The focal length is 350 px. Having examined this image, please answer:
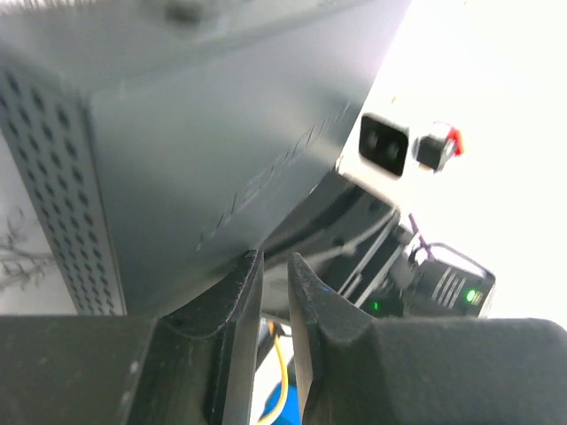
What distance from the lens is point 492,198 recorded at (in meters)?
0.66

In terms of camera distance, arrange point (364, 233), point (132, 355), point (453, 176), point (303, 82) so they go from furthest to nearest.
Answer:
point (453, 176)
point (364, 233)
point (303, 82)
point (132, 355)

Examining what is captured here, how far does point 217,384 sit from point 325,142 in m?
0.13

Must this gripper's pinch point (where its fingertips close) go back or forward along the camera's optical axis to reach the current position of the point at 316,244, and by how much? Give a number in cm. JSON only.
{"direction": "forward", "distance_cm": 6.7}

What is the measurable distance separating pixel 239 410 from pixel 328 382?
3.2 cm

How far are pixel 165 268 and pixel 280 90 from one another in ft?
0.19

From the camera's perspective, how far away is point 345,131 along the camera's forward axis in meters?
0.19

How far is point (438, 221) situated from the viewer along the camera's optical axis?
0.72 m

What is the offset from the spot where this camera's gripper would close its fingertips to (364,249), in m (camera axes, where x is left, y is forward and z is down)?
(-0.057, 0.070, 0.003)

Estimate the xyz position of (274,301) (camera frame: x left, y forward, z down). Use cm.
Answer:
(0.1, 20.9, 5.2)

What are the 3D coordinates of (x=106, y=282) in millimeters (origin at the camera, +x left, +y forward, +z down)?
(39, 80, 15)

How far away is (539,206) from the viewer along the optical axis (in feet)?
2.05

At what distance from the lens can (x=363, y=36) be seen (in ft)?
0.42

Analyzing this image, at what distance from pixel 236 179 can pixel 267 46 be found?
0.04m

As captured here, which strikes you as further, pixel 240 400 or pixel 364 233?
pixel 364 233

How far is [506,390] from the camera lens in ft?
0.10

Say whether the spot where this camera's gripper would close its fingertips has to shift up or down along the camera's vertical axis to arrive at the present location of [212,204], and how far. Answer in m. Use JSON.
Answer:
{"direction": "up", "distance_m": 0.021}

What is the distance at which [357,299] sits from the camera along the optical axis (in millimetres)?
229

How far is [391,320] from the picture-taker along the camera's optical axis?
0.110ft

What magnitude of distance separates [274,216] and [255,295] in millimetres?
56

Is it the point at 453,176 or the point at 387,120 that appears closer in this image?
the point at 387,120

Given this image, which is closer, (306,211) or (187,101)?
(187,101)

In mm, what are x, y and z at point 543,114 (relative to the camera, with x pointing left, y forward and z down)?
(-447, 575, -169)

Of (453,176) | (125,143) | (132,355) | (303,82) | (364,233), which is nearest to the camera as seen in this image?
(132,355)

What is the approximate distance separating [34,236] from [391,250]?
0.658 feet

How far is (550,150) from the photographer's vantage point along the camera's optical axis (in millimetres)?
588

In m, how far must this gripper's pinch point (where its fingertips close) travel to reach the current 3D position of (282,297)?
0.07
